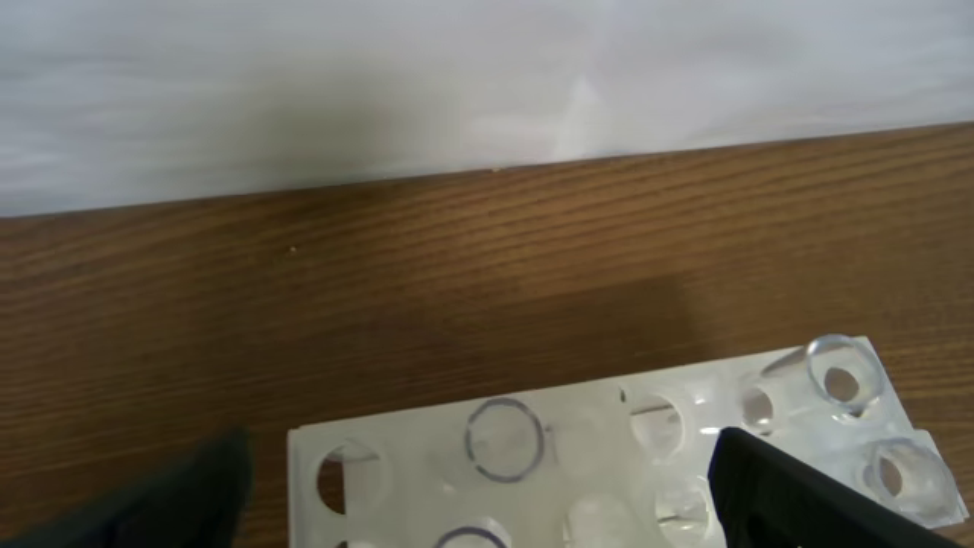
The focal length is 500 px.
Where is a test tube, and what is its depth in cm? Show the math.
Position in the image: (819, 382)
Edges: (803, 347), (816, 416)
Size in pixels = √((816 - 803)² + (416 - 347)²) = 70 px
Actual size ≈ 2.1 cm
Distance from the camera = focal length · actual size / size in pixels = 500 · 2.1 / 70 = 15.0 cm
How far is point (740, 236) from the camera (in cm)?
27.4
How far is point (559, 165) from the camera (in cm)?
28.2
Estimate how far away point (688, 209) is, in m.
0.279
